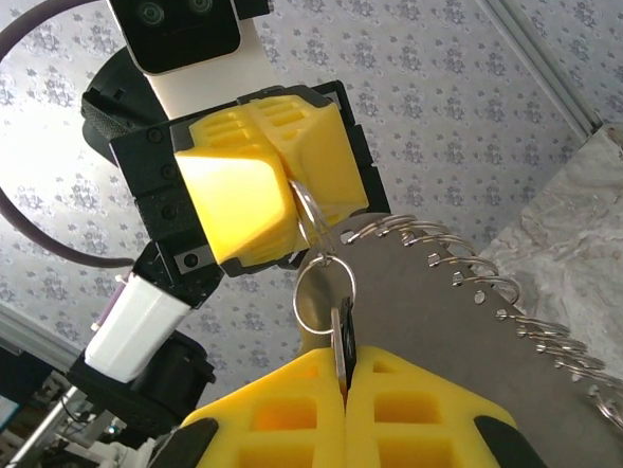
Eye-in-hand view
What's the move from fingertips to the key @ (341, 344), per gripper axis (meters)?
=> 0.001 left, then 0.012 up, then 0.005 back
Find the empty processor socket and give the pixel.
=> not in this picture
